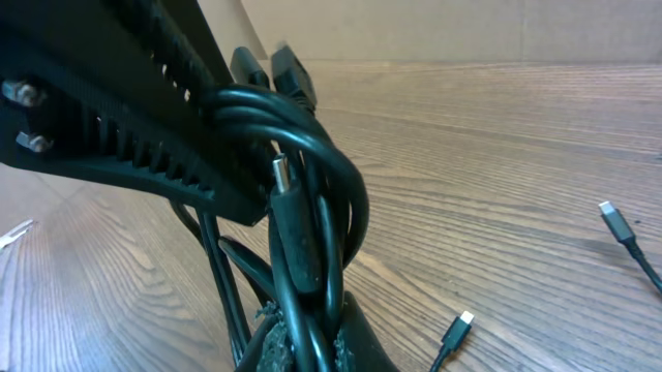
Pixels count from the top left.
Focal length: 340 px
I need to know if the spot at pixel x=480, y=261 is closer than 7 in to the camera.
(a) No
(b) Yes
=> (a)
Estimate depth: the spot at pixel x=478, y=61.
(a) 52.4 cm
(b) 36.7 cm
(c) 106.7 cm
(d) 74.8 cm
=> (a)
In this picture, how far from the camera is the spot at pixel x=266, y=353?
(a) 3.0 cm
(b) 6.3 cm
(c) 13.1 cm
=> (b)
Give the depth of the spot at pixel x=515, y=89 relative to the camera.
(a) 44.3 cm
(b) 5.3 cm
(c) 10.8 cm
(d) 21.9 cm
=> (a)
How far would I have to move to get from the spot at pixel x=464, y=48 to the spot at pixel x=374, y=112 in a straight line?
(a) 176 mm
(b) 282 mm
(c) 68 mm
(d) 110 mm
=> (a)
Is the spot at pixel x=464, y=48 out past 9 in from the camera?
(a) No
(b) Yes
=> (b)
